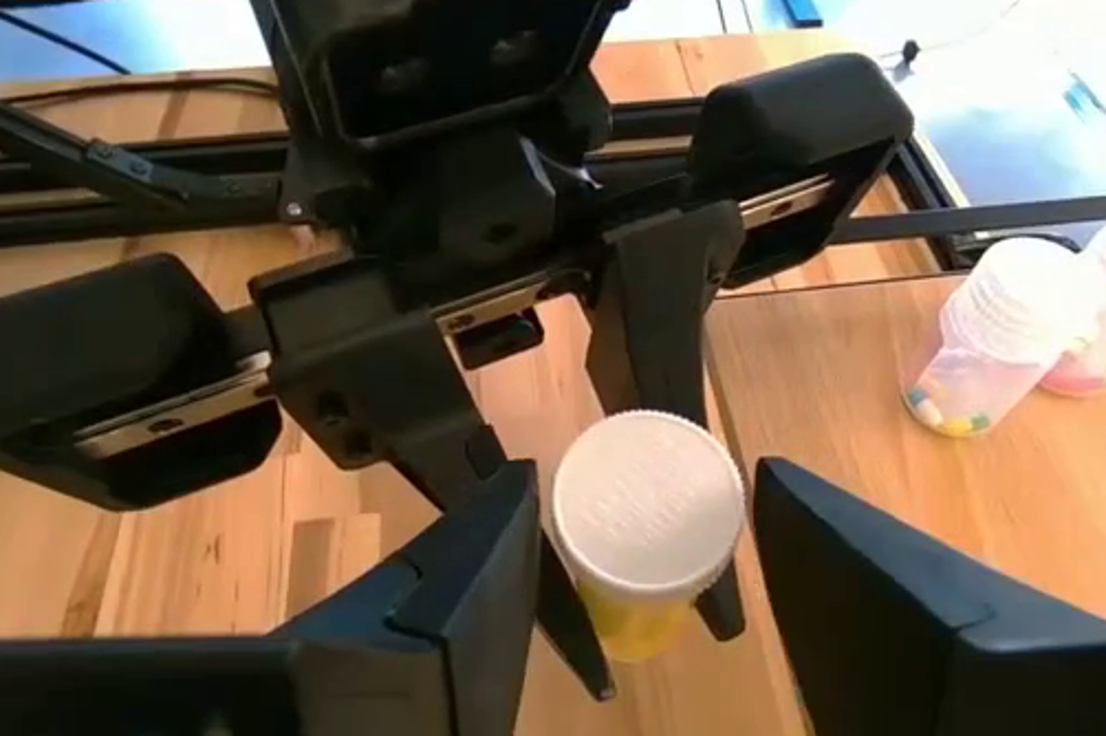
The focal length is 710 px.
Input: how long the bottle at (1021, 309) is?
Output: That's around 66mm.
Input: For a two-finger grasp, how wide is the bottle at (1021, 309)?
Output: Somewhere near 33mm.
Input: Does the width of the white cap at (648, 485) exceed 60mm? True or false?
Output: false
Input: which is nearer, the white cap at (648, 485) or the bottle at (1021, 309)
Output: Pretty sure it's the white cap.
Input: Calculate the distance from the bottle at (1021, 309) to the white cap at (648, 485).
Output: Looks like 143mm.
